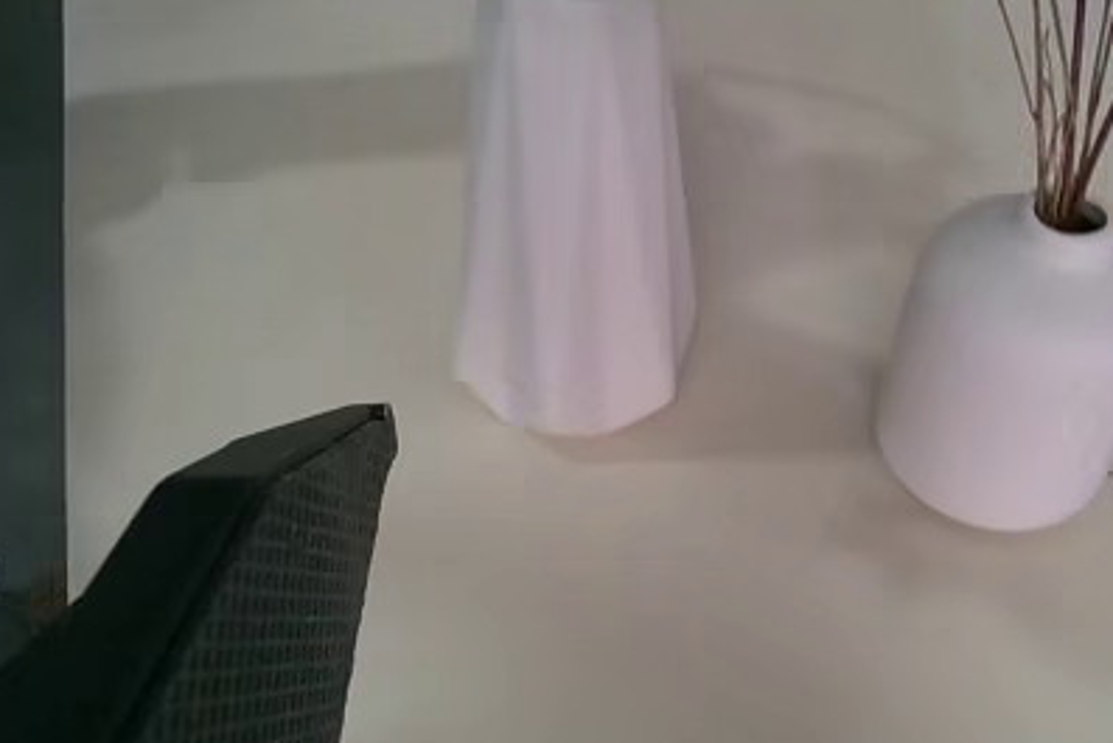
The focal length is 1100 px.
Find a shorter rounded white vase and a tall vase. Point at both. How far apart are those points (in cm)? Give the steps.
Shorter rounded white vase: at (1035, 329), depth ≈ 30.6 cm
Tall vase: at (581, 301), depth ≈ 32.7 cm
Difference across the image ≈ 13.0 cm
Depth difference = 32.7 - 30.6 = 2.1 cm
Straight-line distance = sqrt(difference across the image^2 + depth difference^2) = sqrt(13.0^2 + 2.1^2) = 13.2 cm
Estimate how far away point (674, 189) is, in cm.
31.8
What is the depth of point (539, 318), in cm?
32.6
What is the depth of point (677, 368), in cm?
36.0
